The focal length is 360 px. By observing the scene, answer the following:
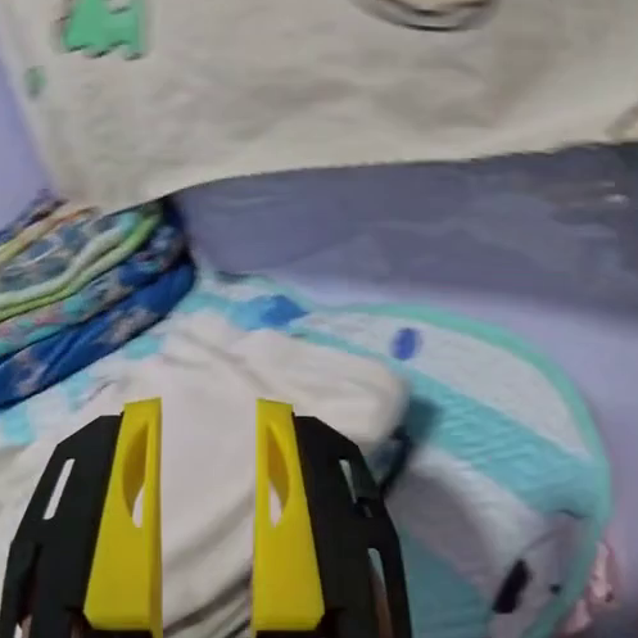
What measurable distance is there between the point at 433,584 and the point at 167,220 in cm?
98.2

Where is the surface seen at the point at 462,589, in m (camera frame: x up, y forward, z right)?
(-0.226, 0.266, 0.150)

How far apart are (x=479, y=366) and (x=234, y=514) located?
356 millimetres

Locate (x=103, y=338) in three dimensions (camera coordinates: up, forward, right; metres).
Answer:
(-0.030, 0.793, -0.527)

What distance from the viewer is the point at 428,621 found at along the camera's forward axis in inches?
9.86

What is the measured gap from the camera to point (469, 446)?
39.6cm

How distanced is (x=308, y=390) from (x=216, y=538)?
16.8cm

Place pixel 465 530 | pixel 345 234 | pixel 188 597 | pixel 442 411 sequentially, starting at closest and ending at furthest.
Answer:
pixel 188 597
pixel 465 530
pixel 442 411
pixel 345 234

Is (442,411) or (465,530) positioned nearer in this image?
(465,530)

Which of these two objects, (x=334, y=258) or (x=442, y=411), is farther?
(x=334, y=258)

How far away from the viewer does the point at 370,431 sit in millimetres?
316

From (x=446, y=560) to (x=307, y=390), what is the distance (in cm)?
21.7

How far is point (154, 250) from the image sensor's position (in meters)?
0.904

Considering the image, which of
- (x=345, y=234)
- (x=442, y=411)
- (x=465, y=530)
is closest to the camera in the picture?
(x=465, y=530)

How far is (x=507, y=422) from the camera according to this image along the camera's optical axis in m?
0.400

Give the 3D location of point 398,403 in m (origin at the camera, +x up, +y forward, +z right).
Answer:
(-0.075, 0.338, 0.076)

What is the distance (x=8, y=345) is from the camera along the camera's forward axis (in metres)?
0.646

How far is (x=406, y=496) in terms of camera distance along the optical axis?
0.369 m

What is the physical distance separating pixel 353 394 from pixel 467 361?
0.699 feet

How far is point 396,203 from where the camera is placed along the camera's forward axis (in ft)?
1.700

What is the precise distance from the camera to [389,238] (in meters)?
0.555

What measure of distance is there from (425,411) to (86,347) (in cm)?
76.8

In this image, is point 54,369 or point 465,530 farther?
point 54,369
